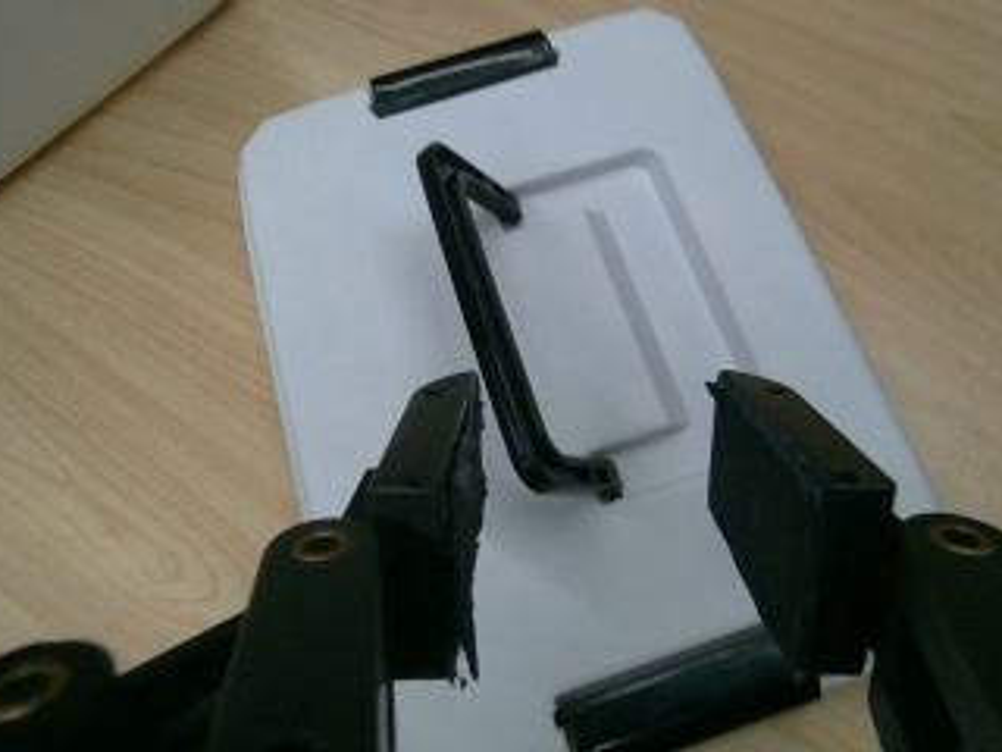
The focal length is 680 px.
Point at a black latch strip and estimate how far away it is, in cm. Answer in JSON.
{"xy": [493, 64], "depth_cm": 25.6}
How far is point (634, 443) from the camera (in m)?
0.212
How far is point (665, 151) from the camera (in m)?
0.241
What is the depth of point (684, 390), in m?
0.218
